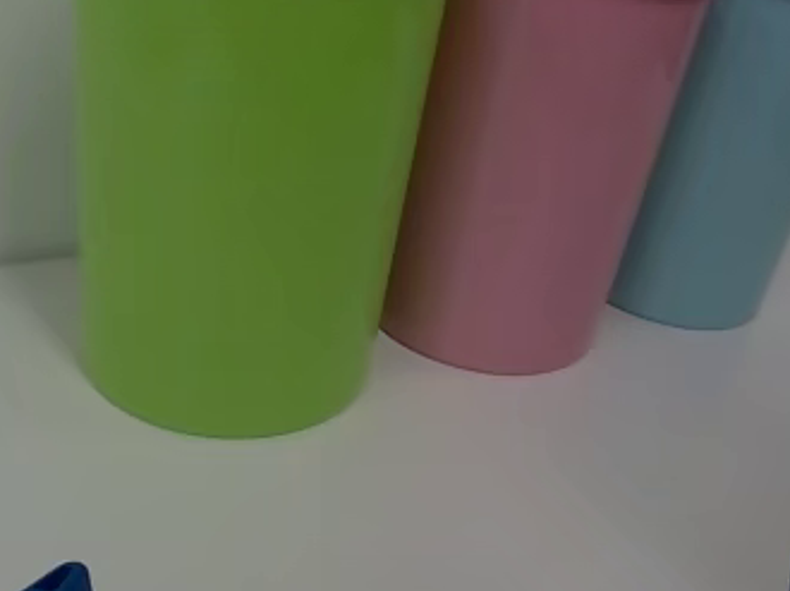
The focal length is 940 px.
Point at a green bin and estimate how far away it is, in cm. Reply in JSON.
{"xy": [240, 142], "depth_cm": 35.4}
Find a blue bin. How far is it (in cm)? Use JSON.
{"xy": [750, 132], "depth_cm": 55.7}
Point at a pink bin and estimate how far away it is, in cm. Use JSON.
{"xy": [537, 142], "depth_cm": 45.0}
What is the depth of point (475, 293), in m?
0.50
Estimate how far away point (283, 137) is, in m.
0.36
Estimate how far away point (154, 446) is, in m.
0.41
